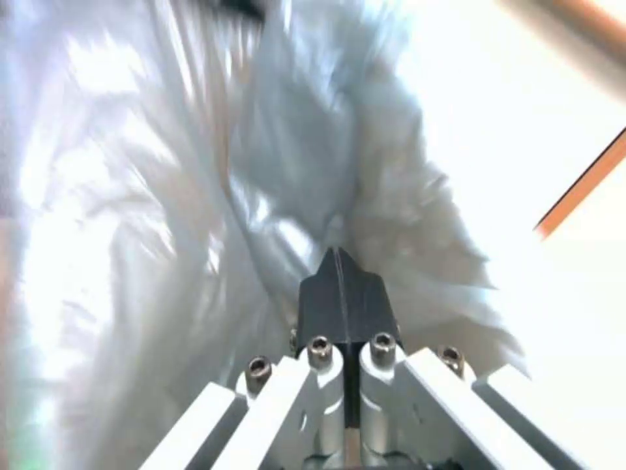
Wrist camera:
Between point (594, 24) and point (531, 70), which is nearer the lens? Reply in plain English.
Point (594, 24).
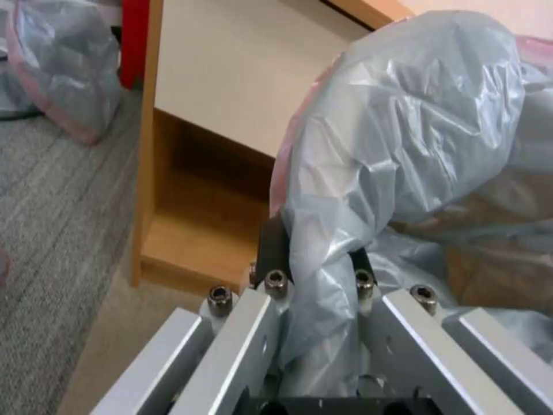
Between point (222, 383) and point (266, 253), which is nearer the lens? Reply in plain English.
Point (222, 383).
